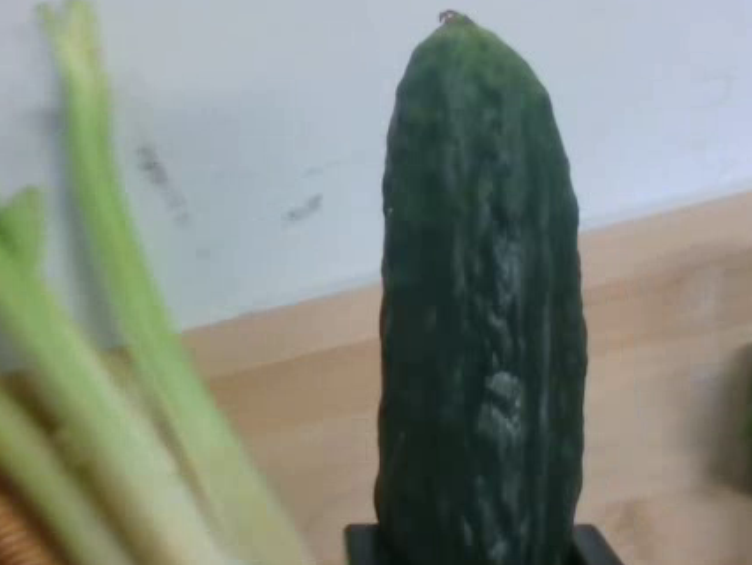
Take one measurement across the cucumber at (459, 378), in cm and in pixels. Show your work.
Physical span: about 2.9 cm
Endpoints: (383, 376), (583, 382)
Span in the image = sqrt((583 - 383)^2 + (382 - 376)^2) = 200 px
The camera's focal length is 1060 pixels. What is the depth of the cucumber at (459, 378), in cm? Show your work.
Depth = focal length * physical span / span in the image = 1060 * 2.9 / 200 = 15.4 cm
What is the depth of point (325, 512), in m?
0.35
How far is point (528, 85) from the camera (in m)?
0.16
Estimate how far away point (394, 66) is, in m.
0.40
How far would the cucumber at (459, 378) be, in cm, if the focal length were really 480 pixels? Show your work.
Depth = focal length * physical span / span in the image = 480 * 2.9 / 200 = 7.0 cm
